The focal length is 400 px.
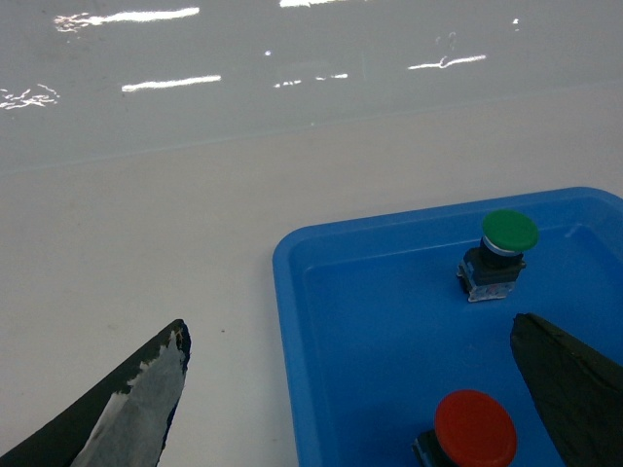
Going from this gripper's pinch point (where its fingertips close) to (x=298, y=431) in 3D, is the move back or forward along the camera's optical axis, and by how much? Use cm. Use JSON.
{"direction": "forward", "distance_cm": 13.1}

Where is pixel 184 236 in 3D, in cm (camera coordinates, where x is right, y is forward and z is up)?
(-13.3, 38.9, 0.8)

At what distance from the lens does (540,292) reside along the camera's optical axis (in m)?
0.328

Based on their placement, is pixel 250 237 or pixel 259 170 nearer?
pixel 250 237

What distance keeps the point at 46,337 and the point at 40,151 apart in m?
0.274

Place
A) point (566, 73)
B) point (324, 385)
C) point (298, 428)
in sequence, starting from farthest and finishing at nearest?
point (566, 73) → point (324, 385) → point (298, 428)

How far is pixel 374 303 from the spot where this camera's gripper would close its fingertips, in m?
0.229

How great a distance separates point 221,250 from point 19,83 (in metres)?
0.317

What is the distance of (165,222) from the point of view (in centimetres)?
40.5

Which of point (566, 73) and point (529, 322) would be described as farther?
point (566, 73)

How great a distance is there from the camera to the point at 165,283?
0.349 metres

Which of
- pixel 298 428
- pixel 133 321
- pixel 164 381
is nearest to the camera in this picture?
pixel 164 381

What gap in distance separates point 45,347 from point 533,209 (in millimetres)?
435

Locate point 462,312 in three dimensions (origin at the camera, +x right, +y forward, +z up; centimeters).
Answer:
(11.6, 31.5, -5.5)

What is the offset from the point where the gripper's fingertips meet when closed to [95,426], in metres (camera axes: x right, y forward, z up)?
(-0.046, -0.035, -0.008)

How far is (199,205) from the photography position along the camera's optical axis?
42.1 centimetres

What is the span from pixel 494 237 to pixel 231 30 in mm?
384

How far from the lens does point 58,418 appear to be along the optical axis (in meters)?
0.067

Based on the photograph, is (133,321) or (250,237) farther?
(250,237)

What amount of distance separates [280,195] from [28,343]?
0.259 m

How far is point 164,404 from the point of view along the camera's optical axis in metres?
0.085

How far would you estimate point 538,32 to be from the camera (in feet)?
1.760

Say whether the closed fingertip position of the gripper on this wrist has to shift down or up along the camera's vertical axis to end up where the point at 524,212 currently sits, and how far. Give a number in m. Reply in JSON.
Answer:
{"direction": "up", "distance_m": 0.053}

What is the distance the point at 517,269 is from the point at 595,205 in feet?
0.469

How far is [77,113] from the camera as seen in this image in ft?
1.536

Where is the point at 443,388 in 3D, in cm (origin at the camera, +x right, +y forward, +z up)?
(8.7, 27.5, -10.1)

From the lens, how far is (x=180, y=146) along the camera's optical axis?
50.4cm
